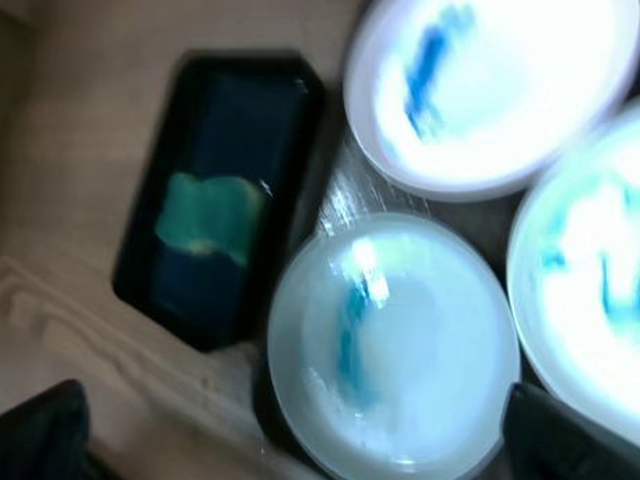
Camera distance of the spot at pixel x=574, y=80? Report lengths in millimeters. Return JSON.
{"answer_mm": 283}
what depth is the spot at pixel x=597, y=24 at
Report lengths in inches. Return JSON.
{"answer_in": 10.9}
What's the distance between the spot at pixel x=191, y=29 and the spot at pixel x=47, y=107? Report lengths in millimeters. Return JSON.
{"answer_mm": 359}
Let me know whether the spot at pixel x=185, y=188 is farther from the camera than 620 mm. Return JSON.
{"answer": false}
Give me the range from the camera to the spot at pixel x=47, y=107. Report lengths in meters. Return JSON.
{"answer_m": 0.725}
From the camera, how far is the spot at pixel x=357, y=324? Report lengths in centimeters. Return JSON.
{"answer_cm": 34.2}
